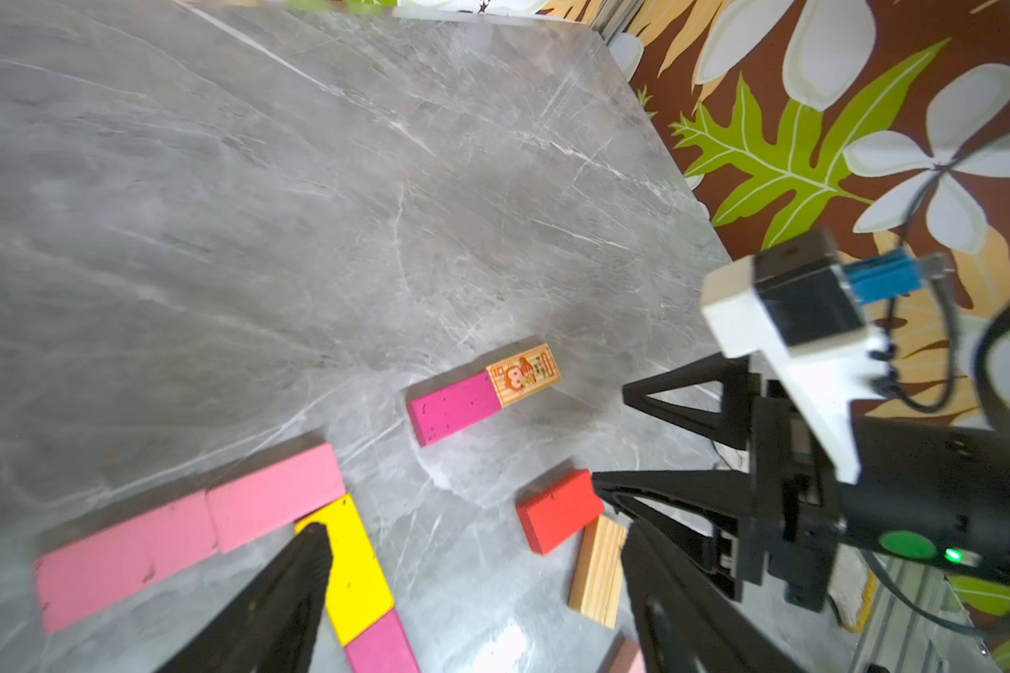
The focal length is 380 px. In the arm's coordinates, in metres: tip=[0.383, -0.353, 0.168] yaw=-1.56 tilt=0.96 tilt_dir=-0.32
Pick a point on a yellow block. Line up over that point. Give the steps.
Yellow block: at (360, 594)
Spot straight below the gripper: (367, 526)
Error right in the picture ≈ -0.003 m
Error up in the picture ≈ -0.030 m
Picture right, in the arm's axes = (cos(yaw), sin(yaw)) = (cos(-1.56), sin(-1.56)) = (0.011, -1.000)
Picture up, in the arm's axes = (-sin(yaw), cos(yaw)) = (1.000, 0.011)
Move = error right × picture right + error up × picture up = -0.003 × (0.011, -1.000) + (-0.030) × (1.000, 0.011) = (-0.030, 0.003) m
Target = tip + move = (0.383, -0.353) + (-0.030, 0.003) = (0.353, -0.350) m
Length of the move = √((-0.030)² + 0.003²) = 0.030 m
Lined up to begin with (within 0.02 m)? 0.030 ≥ 0.02, so no
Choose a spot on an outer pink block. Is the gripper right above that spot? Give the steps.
Outer pink block: at (274, 496)
Spot straight below the gripper: (367, 526)
Error right in the picture ≈ -0.052 m
Error up in the picture ≈ 0.015 m
Picture right, in the arm's axes = (cos(yaw), sin(yaw)) = (cos(-1.56), sin(-1.56)) = (0.011, -1.000)
Picture up, in the arm's axes = (-sin(yaw), cos(yaw)) = (1.000, 0.011)
Move = error right × picture right + error up × picture up = -0.052 × (0.011, -1.000) + 0.015 × (1.000, 0.011) = (0.014, 0.052) m
Target = tip + move = (0.383, -0.353) + (0.014, 0.052) = (0.397, -0.301) m
Length of the move = √(0.014² + 0.052²) = 0.054 m
Lined up (within 0.02 m)? 0.054 ≥ 0.02, so no
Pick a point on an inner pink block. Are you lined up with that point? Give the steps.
Inner pink block: at (102, 568)
Spot straight below the gripper: (367, 526)
Error right in the picture ≈ -0.113 m
Error up in the picture ≈ -0.013 m
Picture right, in the arm's axes = (cos(yaw), sin(yaw)) = (cos(-1.56), sin(-1.56)) = (0.011, -1.000)
Picture up, in the arm's axes = (-sin(yaw), cos(yaw)) = (1.000, 0.011)
Move = error right × picture right + error up × picture up = -0.113 × (0.011, -1.000) + (-0.013) × (1.000, 0.011) = (-0.014, 0.113) m
Target = tip + move = (0.383, -0.353) + (-0.014, 0.113) = (0.369, -0.240) m
Length of the move = √((-0.014)² + 0.113²) = 0.114 m
Lined up (within 0.02 m)? 0.114 ≥ 0.02, so no
